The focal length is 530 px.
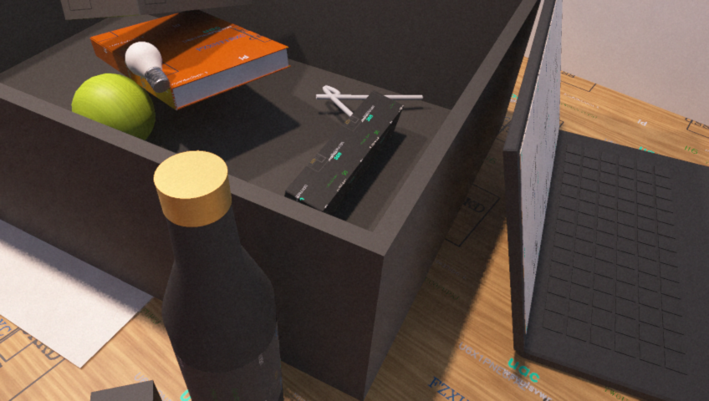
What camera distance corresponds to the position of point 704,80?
652mm

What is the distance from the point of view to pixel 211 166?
0.748ft

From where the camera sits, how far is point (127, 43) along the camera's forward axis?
580 millimetres

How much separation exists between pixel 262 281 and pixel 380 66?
1.476ft

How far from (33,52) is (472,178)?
589 mm

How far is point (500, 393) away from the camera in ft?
1.334

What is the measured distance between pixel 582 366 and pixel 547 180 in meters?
0.178

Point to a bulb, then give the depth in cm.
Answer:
(147, 65), 47.7 cm

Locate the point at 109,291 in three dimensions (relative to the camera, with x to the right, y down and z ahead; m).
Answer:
(-0.208, 0.077, 0.451)

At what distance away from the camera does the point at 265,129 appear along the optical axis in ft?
2.020

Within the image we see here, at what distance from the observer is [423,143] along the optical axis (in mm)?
613

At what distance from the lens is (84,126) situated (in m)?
0.336

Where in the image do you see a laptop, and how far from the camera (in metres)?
(604,246), 0.503 metres

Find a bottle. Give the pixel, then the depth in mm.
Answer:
[215, 288], 254 mm

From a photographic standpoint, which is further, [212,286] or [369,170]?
[369,170]

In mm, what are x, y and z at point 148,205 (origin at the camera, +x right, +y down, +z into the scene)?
(-137, 3, 353)

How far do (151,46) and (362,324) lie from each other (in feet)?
1.081

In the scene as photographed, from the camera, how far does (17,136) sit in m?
0.378

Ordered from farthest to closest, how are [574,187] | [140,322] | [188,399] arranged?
[574,187], [140,322], [188,399]

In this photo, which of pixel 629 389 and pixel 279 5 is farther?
pixel 279 5
